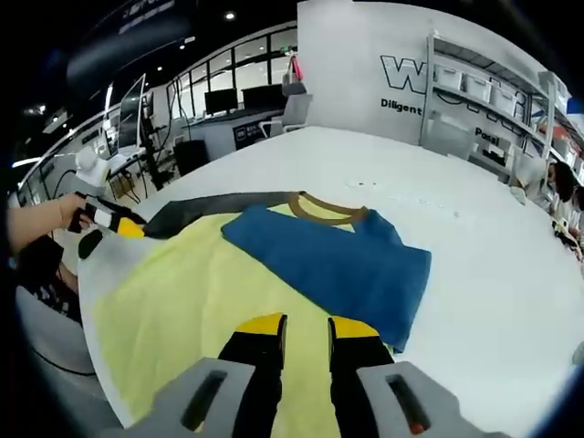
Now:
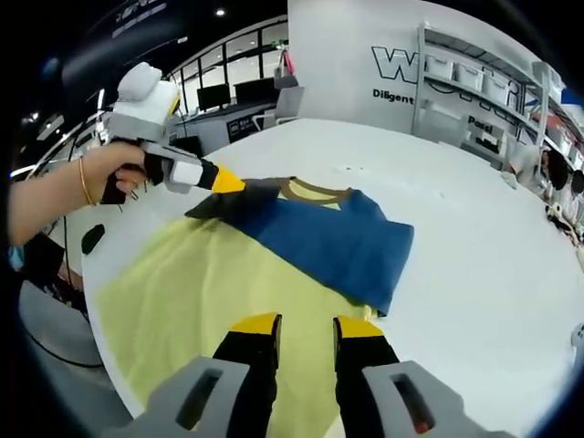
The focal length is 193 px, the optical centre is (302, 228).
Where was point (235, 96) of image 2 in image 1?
[243, 101]
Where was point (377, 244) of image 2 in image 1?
[393, 272]
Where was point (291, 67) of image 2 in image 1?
[299, 74]
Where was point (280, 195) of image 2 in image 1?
[289, 212]
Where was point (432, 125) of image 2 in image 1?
[439, 136]
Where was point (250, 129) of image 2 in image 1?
[257, 135]
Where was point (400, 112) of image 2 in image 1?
[407, 123]
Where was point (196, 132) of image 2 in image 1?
[202, 136]
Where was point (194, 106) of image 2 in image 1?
[201, 109]
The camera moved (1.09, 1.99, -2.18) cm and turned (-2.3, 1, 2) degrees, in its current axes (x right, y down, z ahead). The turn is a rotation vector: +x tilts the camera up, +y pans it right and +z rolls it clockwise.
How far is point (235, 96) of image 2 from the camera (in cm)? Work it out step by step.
Same point in image 1: (243, 101)
Lens distortion: too large to triangulate
Estimated depth ~ 297.4 cm
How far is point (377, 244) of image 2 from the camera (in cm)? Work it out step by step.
Same point in image 1: (393, 272)
Lens distortion: too large to triangulate
Estimated depth ~ 23.1 cm
